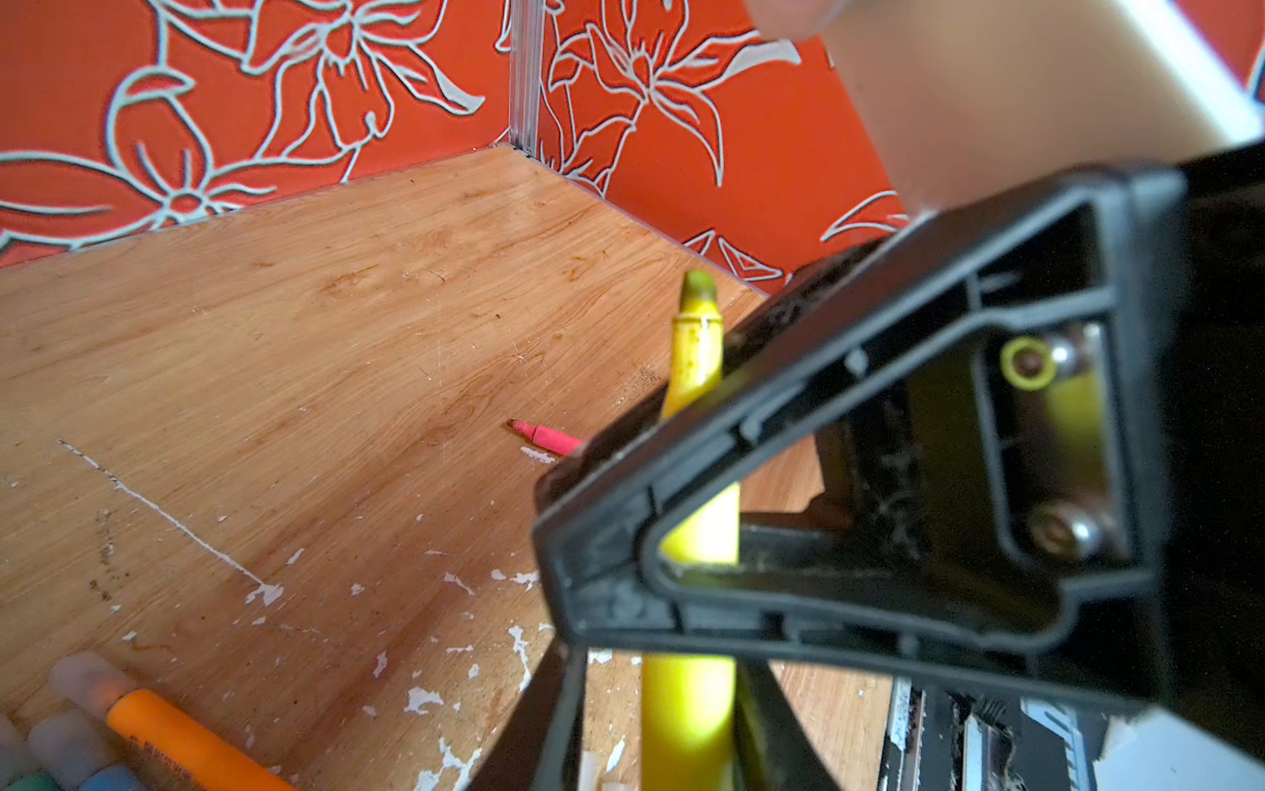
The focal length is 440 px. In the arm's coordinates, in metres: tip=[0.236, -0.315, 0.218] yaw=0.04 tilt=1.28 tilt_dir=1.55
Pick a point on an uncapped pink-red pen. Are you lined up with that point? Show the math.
Uncapped pink-red pen: at (547, 436)
Where the gripper would land if lowered vertically: (639, 637)
Error right in the image: about -0.033 m
Error up in the image: about 0.195 m
Image right, in the arm's axes = (cos(yaw), sin(yaw)) = (cos(0.04), sin(0.04)) = (0.999, 0.040)
Image up, in the arm's axes = (-sin(yaw), cos(yaw)) = (-0.040, 0.999)
Move = error right * image right + error up * image up = -0.033 * (0.999, 0.040) + 0.195 * (-0.040, 0.999) = (-0.041, 0.193) m
Target = tip + move = (0.236, -0.315) + (-0.041, 0.193) = (0.195, -0.122) m
Length of the move = sqrt((-0.041)^2 + 0.193^2) = 0.197 m
Lined up (within 0.02 m)? 0.197 >= 0.02, so no
